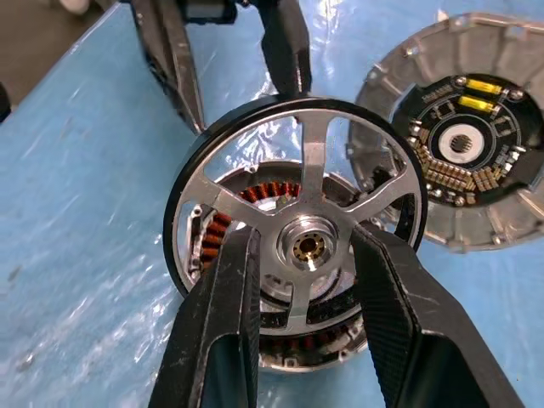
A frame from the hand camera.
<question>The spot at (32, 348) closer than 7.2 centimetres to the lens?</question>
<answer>no</answer>
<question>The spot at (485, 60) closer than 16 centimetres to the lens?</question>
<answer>yes</answer>
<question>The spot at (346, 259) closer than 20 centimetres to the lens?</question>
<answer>yes</answer>
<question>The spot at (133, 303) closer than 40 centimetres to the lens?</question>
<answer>yes</answer>
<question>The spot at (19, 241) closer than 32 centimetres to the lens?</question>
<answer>yes</answer>
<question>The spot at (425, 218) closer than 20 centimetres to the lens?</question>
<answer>yes</answer>
